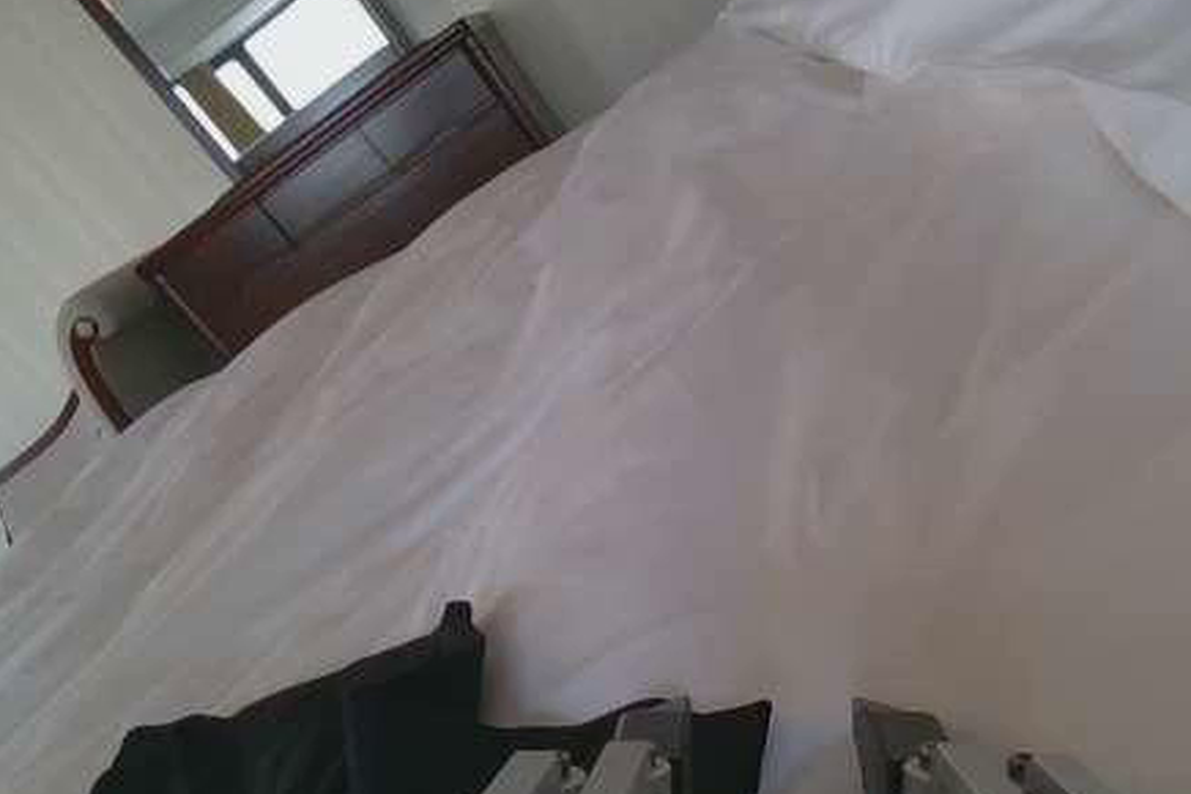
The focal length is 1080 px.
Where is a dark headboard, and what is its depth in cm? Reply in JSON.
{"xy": [453, 113], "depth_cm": 274.5}
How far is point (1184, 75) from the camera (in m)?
0.258
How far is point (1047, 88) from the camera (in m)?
0.411
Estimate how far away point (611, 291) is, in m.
0.564
